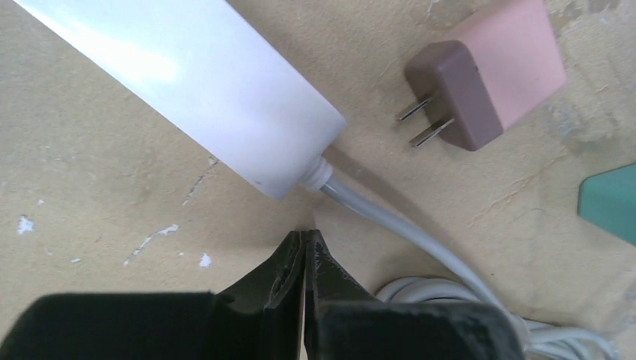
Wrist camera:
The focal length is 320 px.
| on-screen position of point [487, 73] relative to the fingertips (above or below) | above |
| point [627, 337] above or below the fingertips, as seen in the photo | below |
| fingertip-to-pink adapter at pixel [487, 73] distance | 3.9 in |
